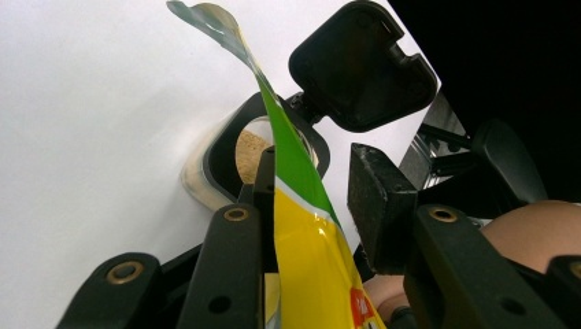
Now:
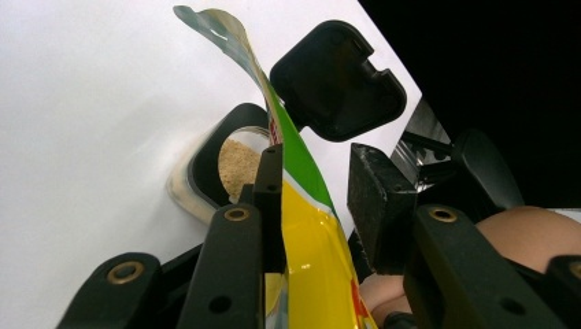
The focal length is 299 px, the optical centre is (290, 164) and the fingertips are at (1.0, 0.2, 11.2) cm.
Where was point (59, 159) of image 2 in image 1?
[72, 149]
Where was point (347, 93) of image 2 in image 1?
[370, 81]
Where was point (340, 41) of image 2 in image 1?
[367, 24]
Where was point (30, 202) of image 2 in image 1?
[45, 192]
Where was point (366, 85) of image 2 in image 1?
[393, 72]
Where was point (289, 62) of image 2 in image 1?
[310, 47]
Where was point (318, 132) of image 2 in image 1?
[339, 122]
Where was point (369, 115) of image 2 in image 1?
[395, 104]
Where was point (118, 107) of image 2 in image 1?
[130, 96]
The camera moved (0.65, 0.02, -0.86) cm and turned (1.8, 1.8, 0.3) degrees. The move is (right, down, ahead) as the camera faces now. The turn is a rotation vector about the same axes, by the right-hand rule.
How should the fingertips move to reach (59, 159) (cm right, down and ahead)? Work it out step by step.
Same point in image 1: (72, 149)
Lens distortion: small
With the camera's turn undone = (72, 149) rotated by (-1.8, -1.8, -0.3) degrees = (57, 159)
Parallax in x = 57 − 59 = -2 px, too small to triangulate
Estimated depth ≈ 20.8 cm
Right of the camera ≈ -16.3 cm
Down from the camera ≈ -0.4 cm
Offset = (right, down, depth) − fingertips = (-16.3, -0.4, 20.8) − (1.0, 0.2, 11.2) = (-17.3, -0.6, 9.6) cm
If I closed now, would that point be between the fingertips? no
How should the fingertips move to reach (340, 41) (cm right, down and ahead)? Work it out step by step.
Same point in image 1: (367, 24)
Lens distortion: small
With the camera's turn undone = (367, 24) rotated by (-1.8, -1.8, -0.3) degrees = (355, 36)
Parallax in x = 355 − 340 = 15 px
Pixels from centre = 355 − 290 = 65 px
Depth = (focal length × move right − pixels from centre × move ahead) ÷ parallax = (299 × 0.65 − 65 × (-0.86)) ÷ 15 = (194.35 − (-55.9)) ÷ 15 = 250.25 ÷ 15 = 16.7 cm
Right of the camera = (x − centre x) × depth ÷ focal length = (340 − 290) × 16.7 ÷ 299 = 2.8 cm
Down from the camera = (y − centre y) × depth ÷ focal length = (41 − 164) × 16.7 ÷ 299 = -6.9 cm
Offset = (right, down, depth) − fingertips = (2.8, -6.9, 16.7) − (1.0, 0.2, 11.2) = (1.8, -7.1, 5.5) cm
If I closed now, would that point be between the fingertips? no
